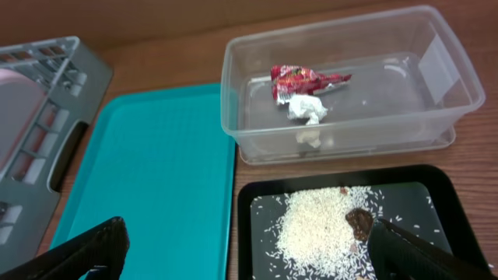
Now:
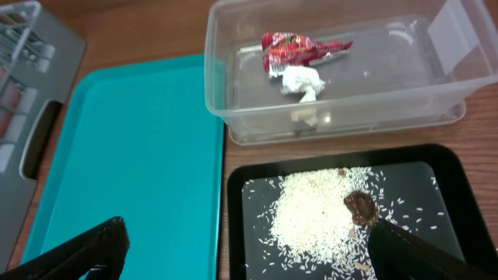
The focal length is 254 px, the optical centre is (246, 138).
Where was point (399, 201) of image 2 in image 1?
[397, 218]
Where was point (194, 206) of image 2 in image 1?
[206, 220]
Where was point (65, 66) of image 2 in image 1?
[94, 91]
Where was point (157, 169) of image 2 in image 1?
[172, 185]
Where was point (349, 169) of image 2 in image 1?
[350, 187]
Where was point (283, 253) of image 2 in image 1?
[288, 265]
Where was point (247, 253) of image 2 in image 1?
[255, 265]
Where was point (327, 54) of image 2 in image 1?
[329, 84]
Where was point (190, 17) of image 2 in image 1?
[206, 51]
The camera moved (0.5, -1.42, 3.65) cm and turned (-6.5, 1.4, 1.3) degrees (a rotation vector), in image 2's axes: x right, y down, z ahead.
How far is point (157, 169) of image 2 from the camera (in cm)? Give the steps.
Same point in image 1: (172, 185)
Lens distortion: small
Corrected for the turn = (172, 185) rotated by (6.5, -1.4, -1.3) degrees = (167, 158)
Shift in y = 158 − 169 = -11 px
Pixels from centre = 158 − 138 = 20 px
Depth = (focal length × move down − pixels from centre × move ahead) / shift = (254 × (-1.42) − 20 × 3.65) / (-11) = (-360.68 − 73) / (-11) = -433.68 / (-11) = 39.4 cm
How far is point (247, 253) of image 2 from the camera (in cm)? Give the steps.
Same point in image 1: (255, 265)
Lens distortion: small
Corrected for the turn = (255, 265) rotated by (6.5, -1.4, -1.3) degrees = (251, 231)
Shift in y = 231 − 253 = -22 px
Pixels from centre = 231 − 138 = 93 px
Depth = (focal length × move down − pixels from centre × move ahead) / shift = (254 × (-1.42) − 93 × 3.65) / (-22) = (-360.68 − 339.45) / (-22) = -700.13 / (-22) = 31.8 cm
